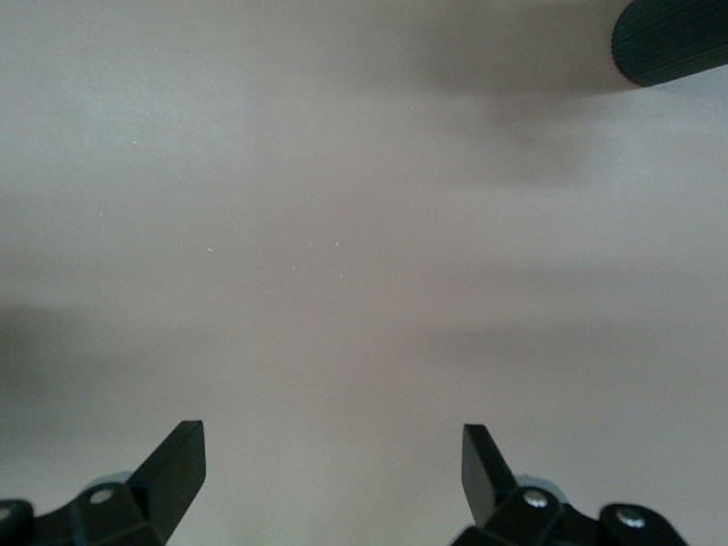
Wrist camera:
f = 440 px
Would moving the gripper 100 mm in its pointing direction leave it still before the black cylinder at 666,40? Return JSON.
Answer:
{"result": true}
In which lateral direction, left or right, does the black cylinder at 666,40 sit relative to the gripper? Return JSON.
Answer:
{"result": "right"}
